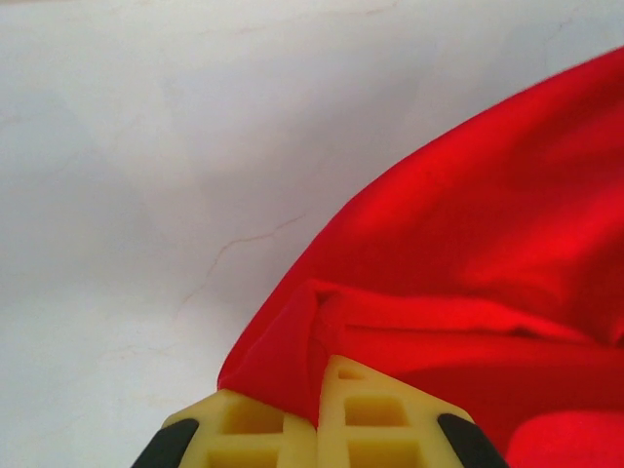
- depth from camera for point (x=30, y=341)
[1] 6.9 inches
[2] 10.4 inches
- [2]
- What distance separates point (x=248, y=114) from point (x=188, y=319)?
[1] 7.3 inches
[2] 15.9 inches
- [1]
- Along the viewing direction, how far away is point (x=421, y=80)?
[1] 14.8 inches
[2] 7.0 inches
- [1]
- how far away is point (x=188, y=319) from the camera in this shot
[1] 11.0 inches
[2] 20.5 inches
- [1]
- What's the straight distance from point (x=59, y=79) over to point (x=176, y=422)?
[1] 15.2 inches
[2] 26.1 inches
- [1]
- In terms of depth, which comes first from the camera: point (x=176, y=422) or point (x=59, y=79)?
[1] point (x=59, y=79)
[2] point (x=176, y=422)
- [2]
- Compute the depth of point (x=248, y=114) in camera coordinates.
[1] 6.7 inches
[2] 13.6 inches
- [2]
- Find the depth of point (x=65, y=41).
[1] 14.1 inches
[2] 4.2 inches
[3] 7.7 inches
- [1]
